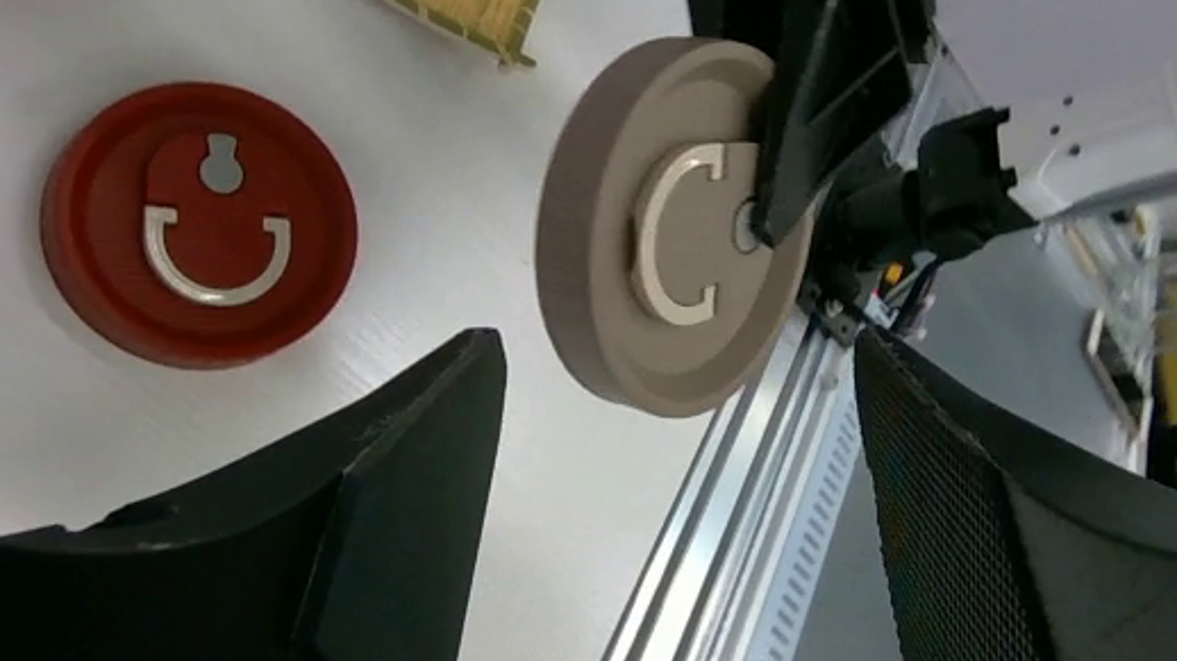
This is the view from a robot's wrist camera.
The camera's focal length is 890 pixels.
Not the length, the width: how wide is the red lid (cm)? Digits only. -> 11.2
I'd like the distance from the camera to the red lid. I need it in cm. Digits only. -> 34.8
